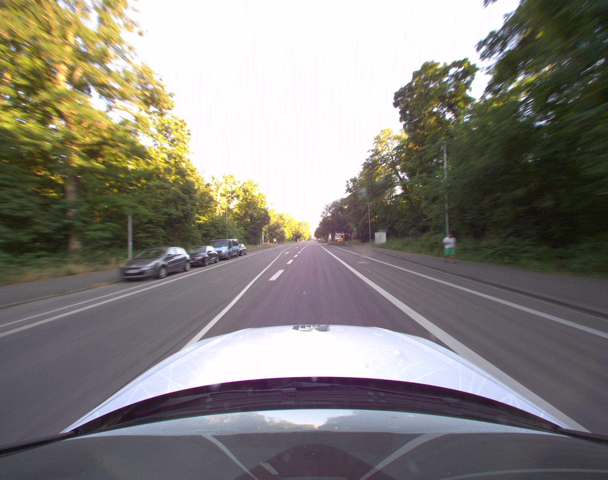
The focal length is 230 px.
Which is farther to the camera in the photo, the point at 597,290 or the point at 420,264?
the point at 420,264

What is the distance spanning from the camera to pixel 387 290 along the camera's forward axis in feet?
21.8

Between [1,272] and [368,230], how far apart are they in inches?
1903

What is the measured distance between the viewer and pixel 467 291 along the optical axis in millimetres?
6586

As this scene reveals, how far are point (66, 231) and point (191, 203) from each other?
41.3 ft

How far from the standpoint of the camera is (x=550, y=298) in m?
5.56

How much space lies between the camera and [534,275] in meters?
8.10

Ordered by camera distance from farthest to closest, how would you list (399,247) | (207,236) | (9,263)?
(207,236)
(399,247)
(9,263)

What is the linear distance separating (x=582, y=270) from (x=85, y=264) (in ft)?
75.6

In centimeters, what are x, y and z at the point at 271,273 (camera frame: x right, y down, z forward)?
(-166, 155, 1024)

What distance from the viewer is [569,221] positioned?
11793 mm

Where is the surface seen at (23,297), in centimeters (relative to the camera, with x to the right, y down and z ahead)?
(-896, 182, 714)

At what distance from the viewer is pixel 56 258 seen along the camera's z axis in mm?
11443

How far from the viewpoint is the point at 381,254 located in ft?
71.4

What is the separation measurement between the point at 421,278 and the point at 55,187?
827 inches

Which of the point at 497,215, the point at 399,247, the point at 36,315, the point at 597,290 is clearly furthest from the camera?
the point at 399,247

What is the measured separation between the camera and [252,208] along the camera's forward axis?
62112 millimetres

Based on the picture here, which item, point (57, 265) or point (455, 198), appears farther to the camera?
point (455, 198)

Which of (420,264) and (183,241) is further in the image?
(183,241)

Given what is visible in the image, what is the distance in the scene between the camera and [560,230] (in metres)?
11.8

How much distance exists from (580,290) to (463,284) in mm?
2560

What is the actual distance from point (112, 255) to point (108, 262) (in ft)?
1.77

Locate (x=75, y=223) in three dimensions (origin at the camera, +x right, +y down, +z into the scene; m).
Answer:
(-13.12, -0.83, 12.82)
